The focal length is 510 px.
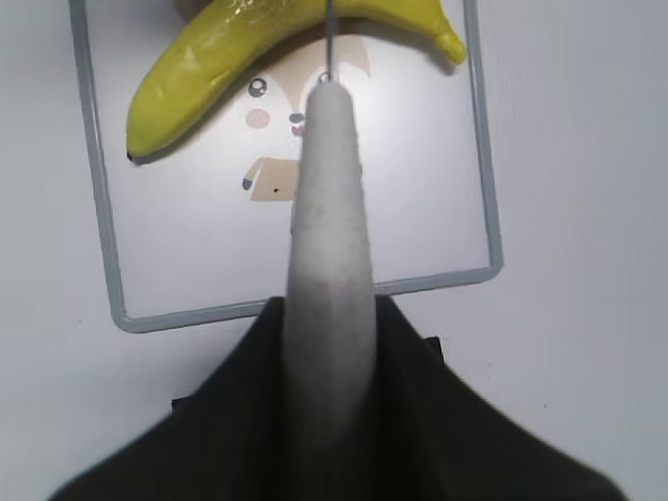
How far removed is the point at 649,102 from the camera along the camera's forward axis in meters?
0.297

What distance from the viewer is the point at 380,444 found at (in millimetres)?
92

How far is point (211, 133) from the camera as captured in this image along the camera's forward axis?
0.280 metres

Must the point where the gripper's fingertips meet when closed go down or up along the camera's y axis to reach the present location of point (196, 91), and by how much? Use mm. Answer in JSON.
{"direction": "up", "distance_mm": 94}

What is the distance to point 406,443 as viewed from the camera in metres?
0.072

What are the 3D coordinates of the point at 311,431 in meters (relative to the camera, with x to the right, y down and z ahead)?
(-0.004, 0.034, 0.087)

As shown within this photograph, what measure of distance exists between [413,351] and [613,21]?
284mm

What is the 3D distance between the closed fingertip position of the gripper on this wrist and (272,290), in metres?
0.168

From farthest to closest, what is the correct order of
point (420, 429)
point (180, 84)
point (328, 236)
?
point (180, 84) > point (328, 236) > point (420, 429)

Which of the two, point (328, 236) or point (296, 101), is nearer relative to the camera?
point (328, 236)

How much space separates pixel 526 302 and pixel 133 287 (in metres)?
0.222

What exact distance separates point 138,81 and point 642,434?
0.355 m

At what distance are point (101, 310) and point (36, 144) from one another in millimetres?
97

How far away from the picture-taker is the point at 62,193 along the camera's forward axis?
28.1cm

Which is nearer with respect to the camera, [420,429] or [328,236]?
[420,429]

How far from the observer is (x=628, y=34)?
29.4 centimetres

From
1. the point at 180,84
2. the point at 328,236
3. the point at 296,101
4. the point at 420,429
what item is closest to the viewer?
the point at 420,429

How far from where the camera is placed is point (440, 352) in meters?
0.297

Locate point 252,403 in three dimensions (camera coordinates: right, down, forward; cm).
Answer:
(-1.2, 2.6, 7.6)

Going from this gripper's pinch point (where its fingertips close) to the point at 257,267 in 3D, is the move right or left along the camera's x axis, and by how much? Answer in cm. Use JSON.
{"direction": "left", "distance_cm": 4.3}

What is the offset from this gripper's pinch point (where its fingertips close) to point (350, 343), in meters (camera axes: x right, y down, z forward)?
(0.004, -0.005, -0.028)

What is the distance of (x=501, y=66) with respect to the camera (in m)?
0.290

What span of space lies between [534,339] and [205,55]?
9.36 inches

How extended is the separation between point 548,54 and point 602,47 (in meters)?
0.032

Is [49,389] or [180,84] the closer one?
[180,84]

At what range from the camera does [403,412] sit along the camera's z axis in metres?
0.075

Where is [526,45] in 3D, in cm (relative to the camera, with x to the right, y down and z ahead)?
(10.7, -10.5, 29.0)
